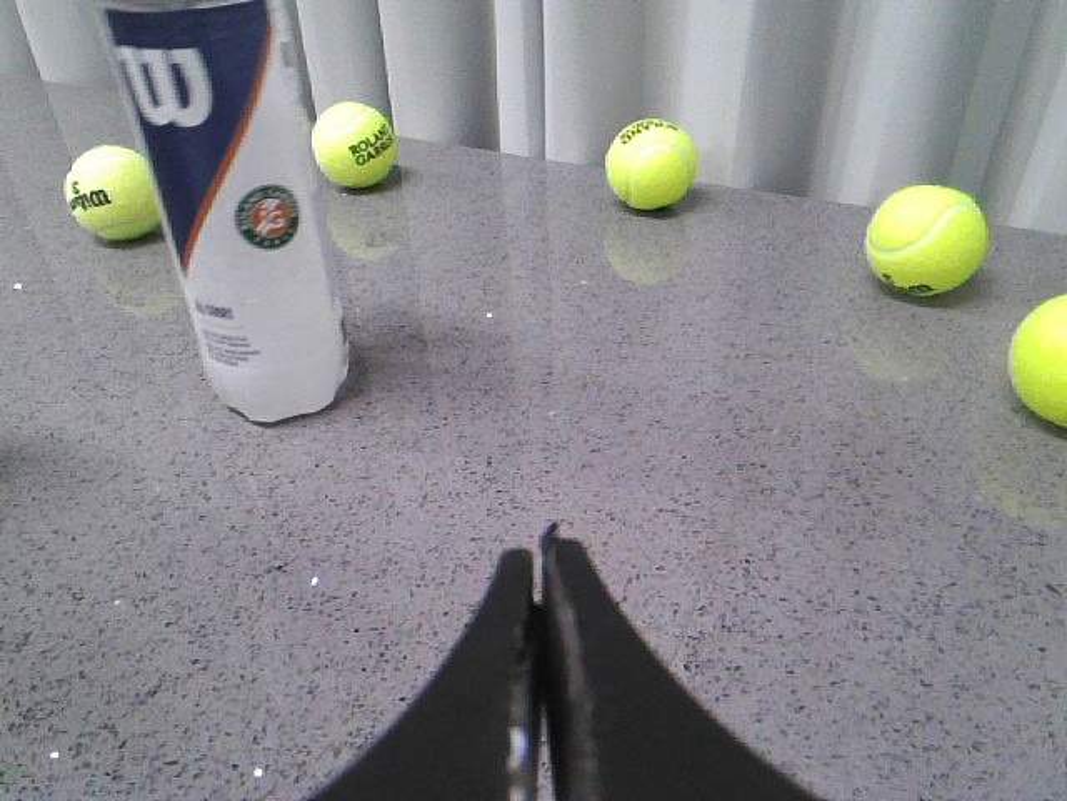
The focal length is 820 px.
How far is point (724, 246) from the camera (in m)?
0.589
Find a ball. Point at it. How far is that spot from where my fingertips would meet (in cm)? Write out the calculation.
Where the fingertips would meet: pixel (549, 606), depth ≈ 11.7 cm
Ball: pixel (651, 162), depth ≈ 60.0 cm
Ahead = object depth - fingertip depth = 60.0 - 11.7 = 48.3 cm
Right of the fingertips ≈ 8.7 cm
Down from the fingertips ≈ -19.1 cm
Straight-line distance = √(ahead² + right² + down²) = √(48.3² + 8.7² + (-19.1)²) = 52.7 cm
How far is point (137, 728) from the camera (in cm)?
29.0
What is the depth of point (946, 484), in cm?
38.1
